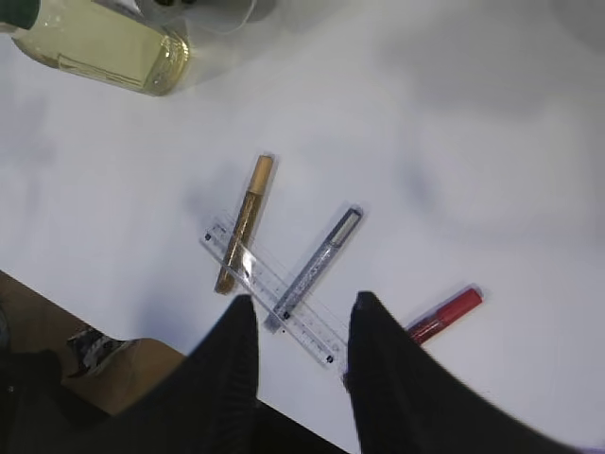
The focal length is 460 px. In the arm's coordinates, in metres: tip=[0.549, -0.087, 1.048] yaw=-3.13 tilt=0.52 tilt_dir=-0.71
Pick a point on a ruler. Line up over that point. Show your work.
Ruler: at (275, 285)
Spot straight below the gripper: (425, 212)
Offset right in the picture ≈ -0.127 m
Offset up in the picture ≈ -0.069 m
Picture right, in the arm's axes = (cos(yaw), sin(yaw)) = (cos(-3.13), sin(-3.13)) = (-1.000, -0.012)
Picture up, in the arm's axes = (-sin(yaw), cos(yaw)) = (0.012, -1.000)
Move = offset right × picture right + offset up × picture up = -0.127 × (-1.000, -0.012) + (-0.069) × (0.012, -1.000) = (0.126, 0.071) m
Goal = tip + move = (0.549, -0.087) + (0.126, 0.071) = (0.675, -0.016) m
Length of the move = √(0.126² + 0.071²) = 0.145 m
Lined up before moving (within 0.02 m)? 0.145 ≥ 0.02, so no
